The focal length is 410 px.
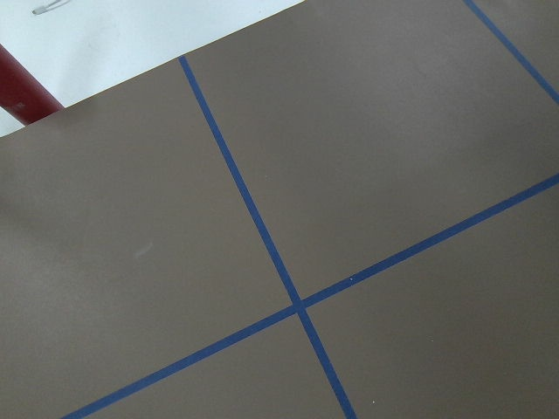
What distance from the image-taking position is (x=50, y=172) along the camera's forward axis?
546 millimetres

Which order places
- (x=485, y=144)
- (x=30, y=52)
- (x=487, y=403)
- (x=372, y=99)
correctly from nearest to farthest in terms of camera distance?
(x=487, y=403) → (x=485, y=144) → (x=372, y=99) → (x=30, y=52)

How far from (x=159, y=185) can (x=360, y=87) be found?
293 millimetres

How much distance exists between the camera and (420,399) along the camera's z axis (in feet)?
1.335

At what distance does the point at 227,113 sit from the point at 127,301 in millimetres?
271

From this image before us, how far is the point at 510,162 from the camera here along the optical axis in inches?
18.94

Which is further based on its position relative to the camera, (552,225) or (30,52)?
(30,52)

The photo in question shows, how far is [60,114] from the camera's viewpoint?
57.6 cm

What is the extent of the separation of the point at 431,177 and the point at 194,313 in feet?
1.054

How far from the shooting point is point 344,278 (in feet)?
1.498

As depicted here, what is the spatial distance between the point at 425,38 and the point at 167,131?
14.75 inches

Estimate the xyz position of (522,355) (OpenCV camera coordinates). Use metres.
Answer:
(0.247, 0.147, 0.410)

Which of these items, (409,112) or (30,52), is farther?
(30,52)

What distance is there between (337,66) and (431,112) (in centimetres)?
13.9

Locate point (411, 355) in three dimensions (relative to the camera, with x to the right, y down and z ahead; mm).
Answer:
(138, 150, 422)

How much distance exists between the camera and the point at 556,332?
1.358 ft

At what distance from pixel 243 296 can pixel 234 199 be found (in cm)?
12.0

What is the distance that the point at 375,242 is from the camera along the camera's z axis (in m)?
0.466

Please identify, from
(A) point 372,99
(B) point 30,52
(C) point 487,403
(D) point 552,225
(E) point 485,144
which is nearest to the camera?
(C) point 487,403

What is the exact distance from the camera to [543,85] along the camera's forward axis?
0.511 m

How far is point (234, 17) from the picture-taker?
701 millimetres

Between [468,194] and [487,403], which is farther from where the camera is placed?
[468,194]

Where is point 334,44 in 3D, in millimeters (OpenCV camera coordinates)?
(78, -234, 568)
